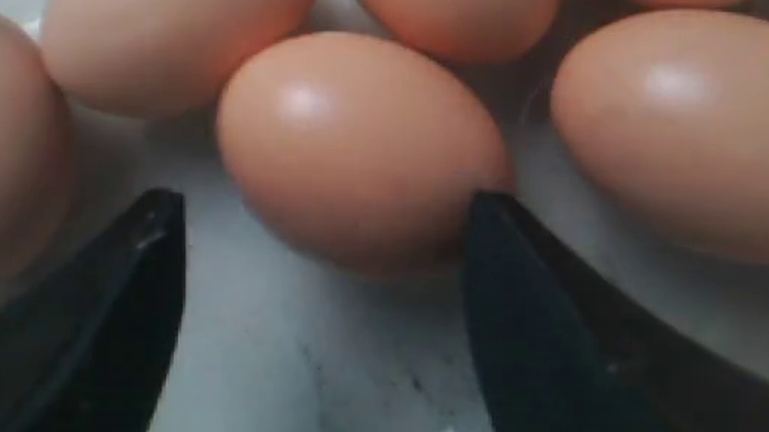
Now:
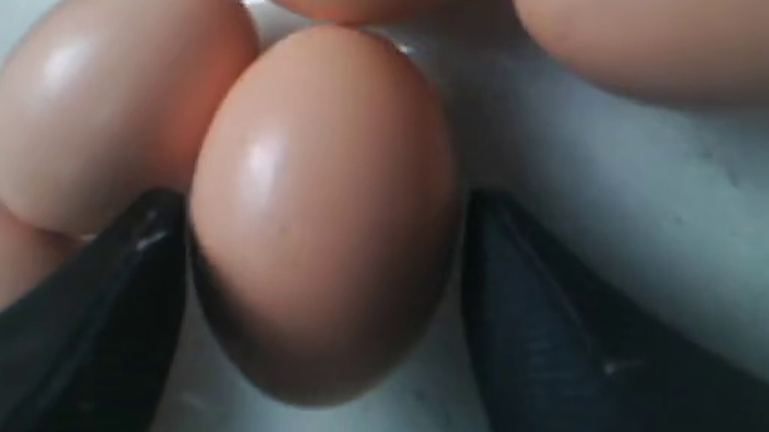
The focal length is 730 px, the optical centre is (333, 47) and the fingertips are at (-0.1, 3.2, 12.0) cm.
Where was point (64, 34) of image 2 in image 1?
out of view
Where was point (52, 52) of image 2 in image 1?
out of view
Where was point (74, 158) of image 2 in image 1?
[125, 42]
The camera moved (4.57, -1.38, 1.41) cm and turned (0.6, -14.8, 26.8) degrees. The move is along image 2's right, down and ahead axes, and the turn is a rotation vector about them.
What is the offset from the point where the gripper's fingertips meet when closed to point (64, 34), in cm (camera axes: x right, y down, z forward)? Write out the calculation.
In image 1: out of view, so can't triangulate
Depth ~ 12.5 cm
Right of the camera = (x - centre x) * depth / focal length = (64 - 333) * 12.5 / 730 = -4.6 cm
Down from the camera = (y - centre y) * depth / focal length = (34 - 47) * 12.5 / 730 = -0.2 cm
Offset = (right, down, depth) - fingertips = (-4.6, -0.2, 12.5) - (-0.1, 3.2, 12.0) = (-4.5, -3.4, 0.5) cm
If I closed now, would that point be between the fingertips? no
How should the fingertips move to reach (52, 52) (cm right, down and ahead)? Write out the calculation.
In image 1: out of view, so can't triangulate
Depth ~ 12.4 cm
Right of the camera = (x - centre x) * depth / focal length = (52 - 333) * 12.4 / 730 = -4.8 cm
Down from the camera = (y - centre y) * depth / focal length = (52 - 47) * 12.4 / 730 = 0.1 cm
Offset = (right, down, depth) - fingertips = (-4.8, 0.1, 12.4) - (-0.1, 3.2, 12.0) = (-4.7, -3.1, 0.4) cm
If I closed now, would that point be between the fingertips? no
